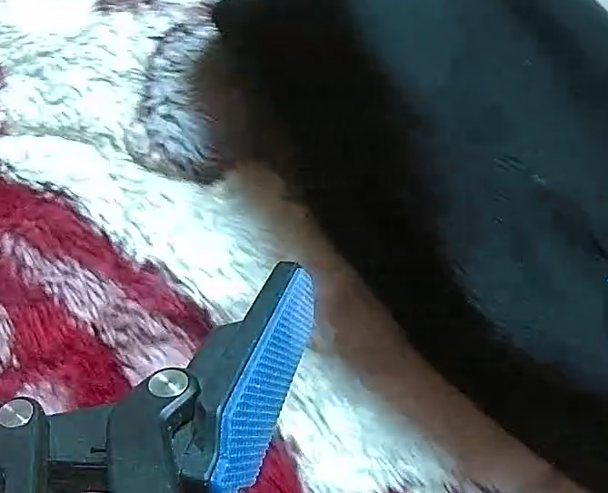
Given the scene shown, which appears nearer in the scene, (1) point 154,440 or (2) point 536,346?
(1) point 154,440

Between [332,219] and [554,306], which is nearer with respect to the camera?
[554,306]

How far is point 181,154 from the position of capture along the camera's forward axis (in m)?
0.150

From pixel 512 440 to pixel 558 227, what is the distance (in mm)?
69

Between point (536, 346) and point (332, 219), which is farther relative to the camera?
point (332, 219)

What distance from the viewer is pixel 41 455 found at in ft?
0.252

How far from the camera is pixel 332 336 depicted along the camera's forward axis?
15.1cm

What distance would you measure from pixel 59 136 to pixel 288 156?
66 mm

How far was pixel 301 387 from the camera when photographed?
0.146m

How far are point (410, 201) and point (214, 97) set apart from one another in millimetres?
65

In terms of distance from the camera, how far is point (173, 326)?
0.137 m

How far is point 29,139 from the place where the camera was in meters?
0.140

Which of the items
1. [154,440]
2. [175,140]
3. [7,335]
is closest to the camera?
[154,440]

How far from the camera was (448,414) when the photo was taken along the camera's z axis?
0.511 ft

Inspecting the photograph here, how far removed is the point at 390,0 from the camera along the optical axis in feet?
0.430

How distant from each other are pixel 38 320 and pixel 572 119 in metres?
0.162

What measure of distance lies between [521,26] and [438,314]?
9.3 centimetres

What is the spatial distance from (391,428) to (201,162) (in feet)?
0.291

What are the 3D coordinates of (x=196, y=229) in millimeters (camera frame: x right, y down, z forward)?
(-28, -4, 146)

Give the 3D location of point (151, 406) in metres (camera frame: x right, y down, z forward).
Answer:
(-0.025, 0.025, 0.084)

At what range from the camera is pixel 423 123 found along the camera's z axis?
0.129 metres

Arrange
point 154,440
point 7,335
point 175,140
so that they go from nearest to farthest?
point 154,440 < point 7,335 < point 175,140

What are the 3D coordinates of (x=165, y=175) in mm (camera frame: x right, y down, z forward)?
(-38, -18, 148)
